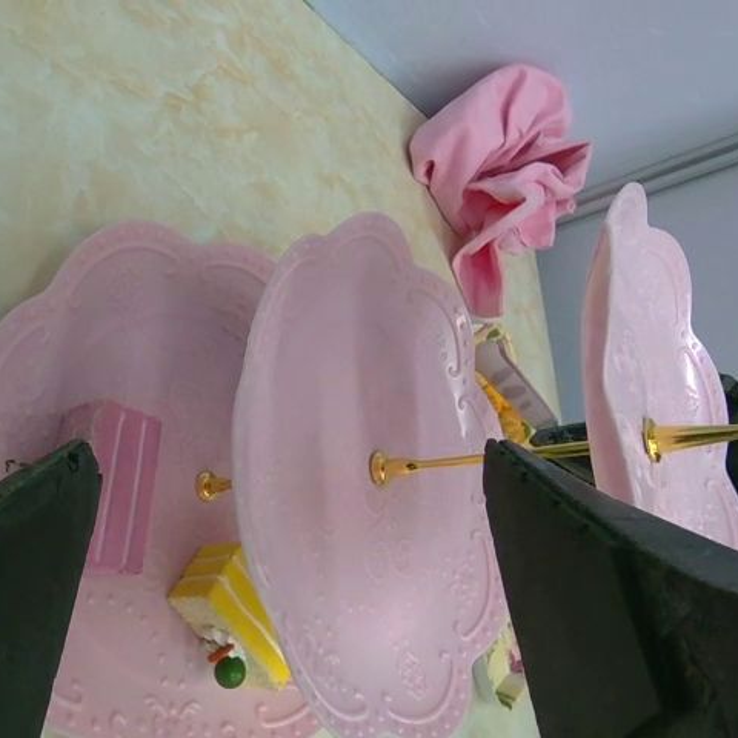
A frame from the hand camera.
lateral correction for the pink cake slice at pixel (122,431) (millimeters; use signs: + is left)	68
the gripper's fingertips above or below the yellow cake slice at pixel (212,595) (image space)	above
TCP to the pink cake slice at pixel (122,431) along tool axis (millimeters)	73
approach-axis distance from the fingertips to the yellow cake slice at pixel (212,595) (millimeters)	29
